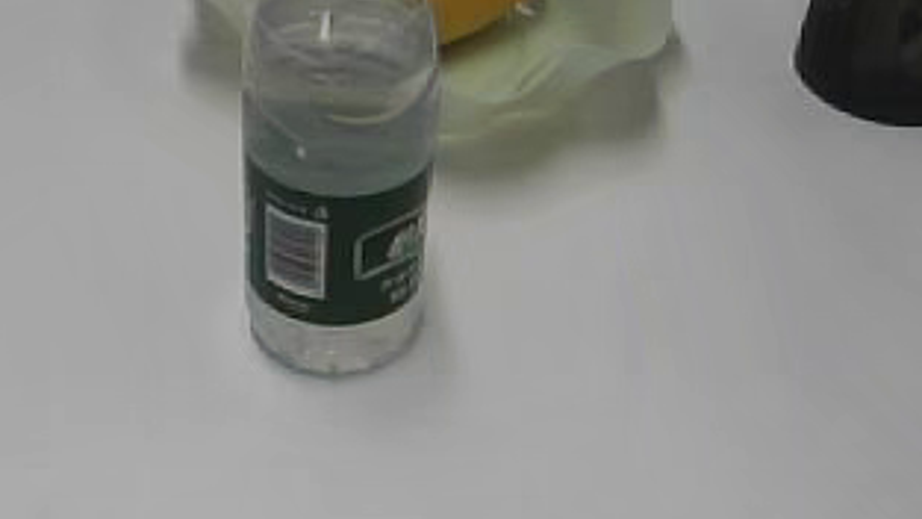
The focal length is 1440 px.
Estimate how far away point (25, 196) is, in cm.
52.1
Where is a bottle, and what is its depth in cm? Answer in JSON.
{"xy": [340, 57], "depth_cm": 38.6}
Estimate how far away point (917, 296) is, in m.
0.52
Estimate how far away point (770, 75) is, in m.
0.61
